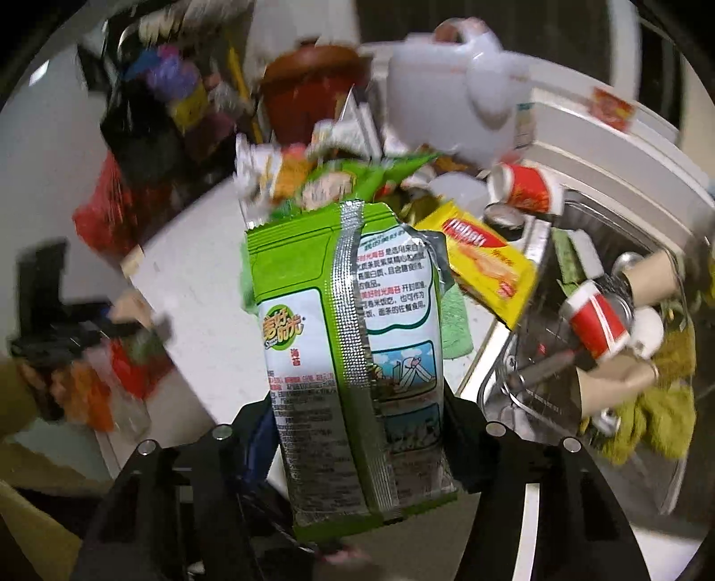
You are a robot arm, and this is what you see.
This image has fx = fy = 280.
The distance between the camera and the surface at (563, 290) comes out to 24.8 centimeters.
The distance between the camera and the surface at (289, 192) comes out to 26.2 centimeters.
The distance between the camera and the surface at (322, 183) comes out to 21.6 centimeters.
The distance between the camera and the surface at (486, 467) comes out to 6.5 centimeters.
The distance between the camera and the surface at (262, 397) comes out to 19.7 centimeters.
